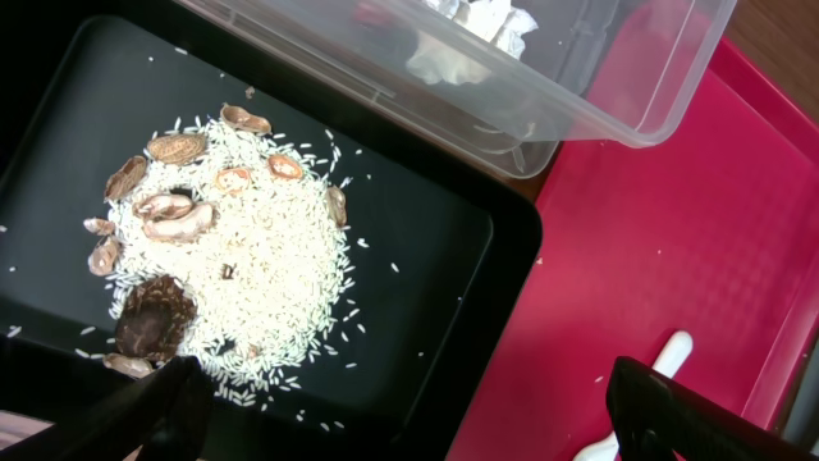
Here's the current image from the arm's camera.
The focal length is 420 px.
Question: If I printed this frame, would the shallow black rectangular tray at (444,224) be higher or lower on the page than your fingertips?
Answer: Higher.

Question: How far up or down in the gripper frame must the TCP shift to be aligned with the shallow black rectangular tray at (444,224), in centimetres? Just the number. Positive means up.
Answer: -3.8

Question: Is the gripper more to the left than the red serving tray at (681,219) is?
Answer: Yes.

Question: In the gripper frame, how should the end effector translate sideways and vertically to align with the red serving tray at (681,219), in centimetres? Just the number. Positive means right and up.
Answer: [20.8, -5.8]

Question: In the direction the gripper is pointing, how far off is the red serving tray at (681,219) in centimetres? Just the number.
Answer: 21.8

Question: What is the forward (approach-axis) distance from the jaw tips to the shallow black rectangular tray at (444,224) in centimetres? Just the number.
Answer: 16.5

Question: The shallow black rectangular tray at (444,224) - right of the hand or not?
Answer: Yes.

